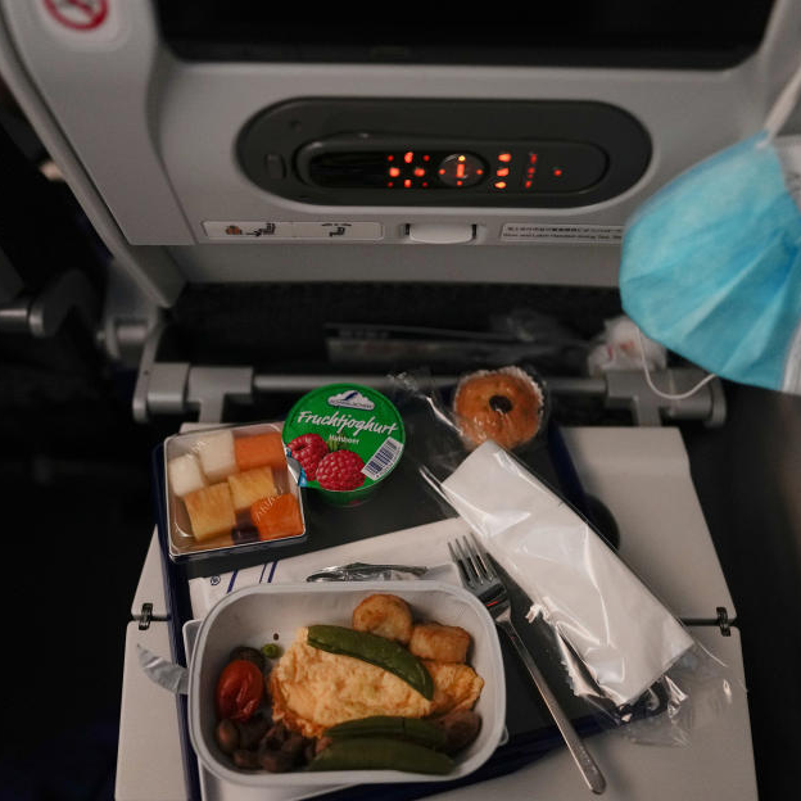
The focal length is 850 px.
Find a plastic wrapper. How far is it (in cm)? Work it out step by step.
Pixel: (575, 589)
Endpoints: (396, 379), (693, 725)
Span in the image = sqrt((693 - 396)**2 + (725 - 379)**2) = 456 px
Physical span ~ 29.7 cm
Depth = focal length * physical span / span in the image = 850 * 29.7 / 456 = 55.4 cm
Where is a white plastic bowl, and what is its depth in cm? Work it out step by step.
Pixel: (334, 607)
Endpoints: (193, 666), (501, 659)
Span in the image = sqrt((501 - 193)**2 + (666 - 659)**2) = 308 px
Physical span ~ 18.9 cm
Depth = focal length * physical span / span in the image = 850 * 18.9 / 308 = 52.2 cm
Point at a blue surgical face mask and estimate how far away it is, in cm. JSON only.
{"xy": [746, 252], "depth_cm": 46.0}
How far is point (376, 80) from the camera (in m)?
0.47
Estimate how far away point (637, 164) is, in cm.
51.5
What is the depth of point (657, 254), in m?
0.49
